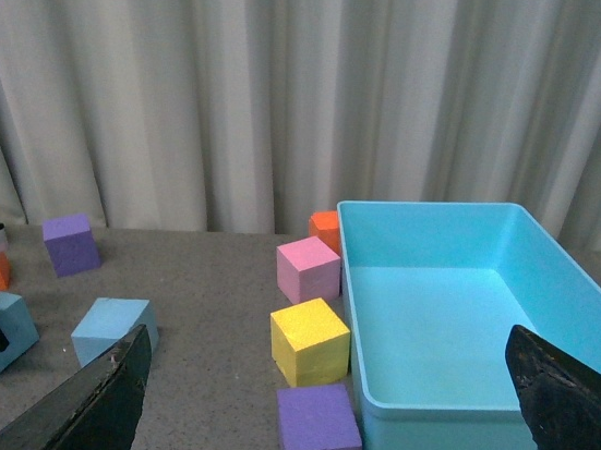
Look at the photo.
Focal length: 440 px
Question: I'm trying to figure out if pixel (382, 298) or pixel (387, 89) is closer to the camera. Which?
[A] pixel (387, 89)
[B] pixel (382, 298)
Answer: [B] pixel (382, 298)

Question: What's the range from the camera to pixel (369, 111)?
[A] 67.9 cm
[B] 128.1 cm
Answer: [A] 67.9 cm

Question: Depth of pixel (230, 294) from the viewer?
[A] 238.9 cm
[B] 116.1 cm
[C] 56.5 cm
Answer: [C] 56.5 cm

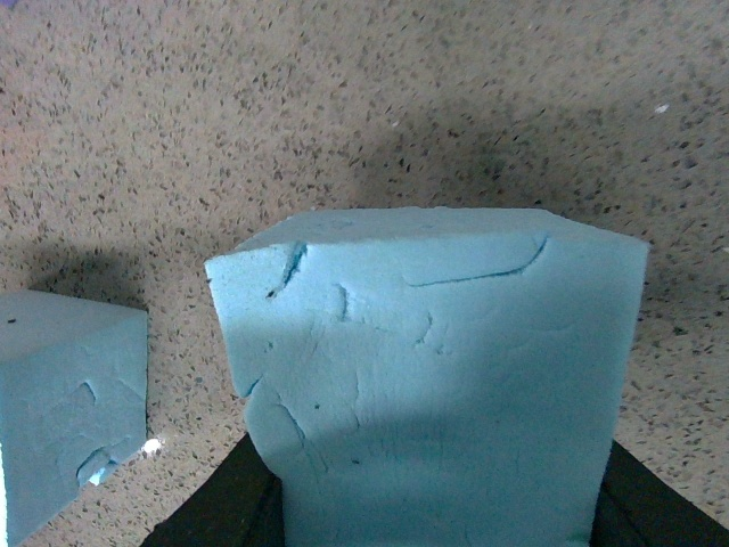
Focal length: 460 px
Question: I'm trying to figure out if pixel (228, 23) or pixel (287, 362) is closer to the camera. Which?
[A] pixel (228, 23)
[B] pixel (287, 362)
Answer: [B] pixel (287, 362)

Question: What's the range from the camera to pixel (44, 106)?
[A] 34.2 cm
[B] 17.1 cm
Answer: [B] 17.1 cm

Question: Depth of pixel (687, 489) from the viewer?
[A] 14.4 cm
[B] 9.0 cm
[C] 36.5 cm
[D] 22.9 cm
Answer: [A] 14.4 cm

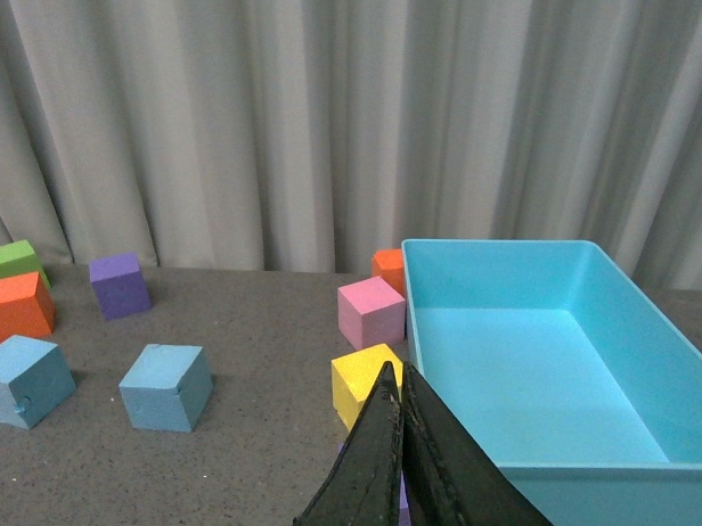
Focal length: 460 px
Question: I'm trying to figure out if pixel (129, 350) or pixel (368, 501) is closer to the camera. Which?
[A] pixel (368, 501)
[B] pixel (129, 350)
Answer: [A] pixel (368, 501)

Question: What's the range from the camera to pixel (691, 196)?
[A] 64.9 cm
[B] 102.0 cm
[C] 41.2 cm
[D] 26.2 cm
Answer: [A] 64.9 cm

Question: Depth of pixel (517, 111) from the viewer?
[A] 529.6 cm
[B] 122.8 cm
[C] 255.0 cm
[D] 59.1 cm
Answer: [D] 59.1 cm

